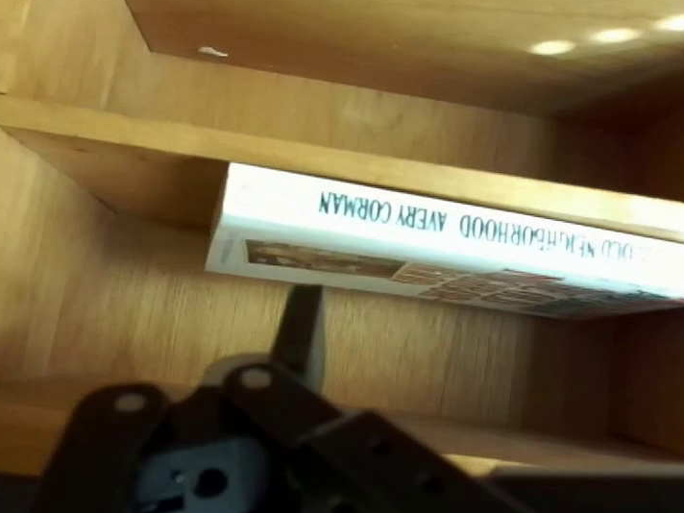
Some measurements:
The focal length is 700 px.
Compute the depth of pixel (448, 129) in camera coordinates. -> 0.364 metres.
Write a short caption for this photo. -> Robot gripper at a wooden bookshelf
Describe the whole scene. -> A white book with dark lettering on its spine lies against a board in a light wooden shelf unit, and its title appears upside down. A dark gripper reaches in from the bottom of the view. Bright spots of light fall on the wood at the top right.
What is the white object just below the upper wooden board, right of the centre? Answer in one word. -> Book
What's the extra depth of pixel (264, 1) beyond the thin wooden shelf board near (382, 165)? -> 0.068 metres.
